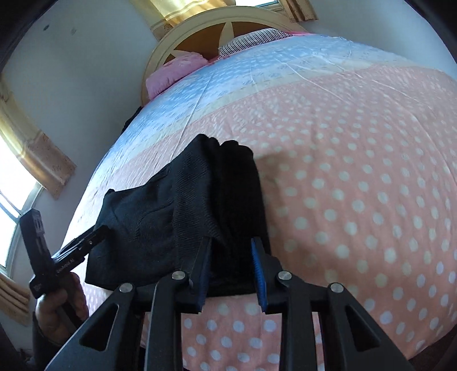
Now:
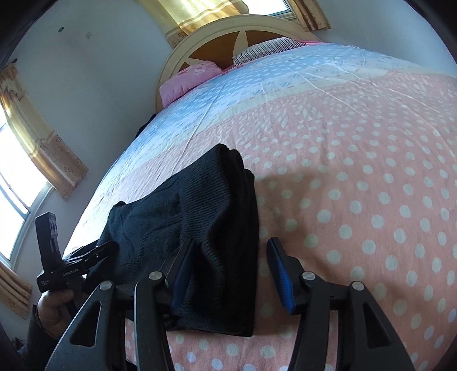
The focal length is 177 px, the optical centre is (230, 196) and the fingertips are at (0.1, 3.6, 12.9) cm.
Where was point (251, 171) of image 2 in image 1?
[250, 150]
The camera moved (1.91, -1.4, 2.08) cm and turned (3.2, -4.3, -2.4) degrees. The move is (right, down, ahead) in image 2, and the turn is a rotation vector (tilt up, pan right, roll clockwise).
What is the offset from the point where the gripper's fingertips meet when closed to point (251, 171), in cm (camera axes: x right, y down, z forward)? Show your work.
Same point in image 1: (250, 150)
Lens distortion: small
Without the rotation = (250, 150) rotated by (-3.2, 4.3, 2.4) degrees = (265, 161)
Parallax in x = 265 − 251 = 14 px
Pixels from centre = 265 − 230 = 35 px
Depth = (focal length × move right − pixels from centre × move ahead) ÷ parallax = (177 × 1.91 − 35 × 2.08) ÷ 14 = (338.07 − 72.8) ÷ 14 = 265.27 ÷ 14 = 18.9 cm
Right of the camera = (x − centre x) × depth ÷ focal length = (251 − 230) × 18.9 ÷ 177 = 2.2 cm
Down from the camera = (y − centre y) × depth ÷ focal length = (171 − 196) × 18.9 ÷ 177 = -2.7 cm
From the fingertips = (right, down, depth) − fingertips = (2.2, -2.7, 18.9) − (0.1, 3.6, 12.9) = (2.1, -6.3, 6.0) cm
Would the fingertips close on that exact spot? no
